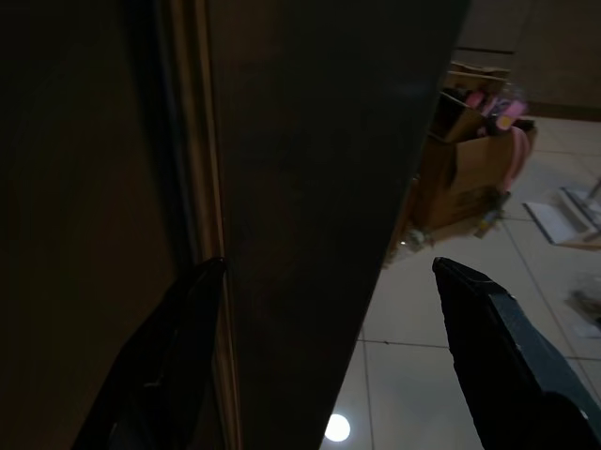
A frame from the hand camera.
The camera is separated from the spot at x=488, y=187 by 1.028 metres.
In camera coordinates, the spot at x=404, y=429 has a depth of 0.813 metres.
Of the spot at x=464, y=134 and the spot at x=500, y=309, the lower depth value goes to the spot at x=500, y=309.
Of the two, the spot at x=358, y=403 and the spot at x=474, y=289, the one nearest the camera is the spot at x=474, y=289.
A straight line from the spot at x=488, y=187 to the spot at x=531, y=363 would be 1.071 metres long.
